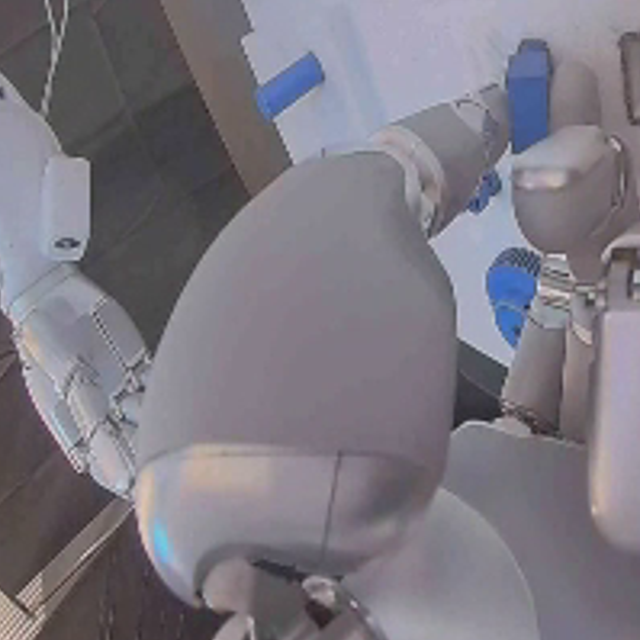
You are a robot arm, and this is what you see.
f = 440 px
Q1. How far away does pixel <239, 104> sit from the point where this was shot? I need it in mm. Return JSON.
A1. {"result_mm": 489}

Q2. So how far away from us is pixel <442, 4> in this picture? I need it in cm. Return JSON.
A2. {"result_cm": 13.7}

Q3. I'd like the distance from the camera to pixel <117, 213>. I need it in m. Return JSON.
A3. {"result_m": 1.101}

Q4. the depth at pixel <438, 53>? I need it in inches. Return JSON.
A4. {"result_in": 6.1}

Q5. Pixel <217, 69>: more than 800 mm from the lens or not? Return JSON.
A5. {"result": false}

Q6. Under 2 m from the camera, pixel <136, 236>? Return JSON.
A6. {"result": true}

